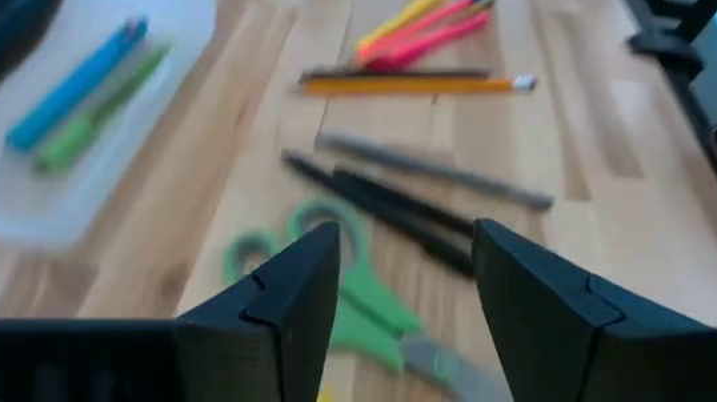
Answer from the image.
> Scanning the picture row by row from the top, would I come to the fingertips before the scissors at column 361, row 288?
Yes.
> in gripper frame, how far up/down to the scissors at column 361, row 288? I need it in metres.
It's 0.074 m down in the gripper's frame.
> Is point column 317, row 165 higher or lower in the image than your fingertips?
In the image, point column 317, row 165 appears higher than the fingertips.
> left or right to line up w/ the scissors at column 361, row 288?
For the scissors at column 361, row 288, it's left.
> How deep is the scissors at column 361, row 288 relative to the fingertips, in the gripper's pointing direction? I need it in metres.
Around 0.084 m forward.
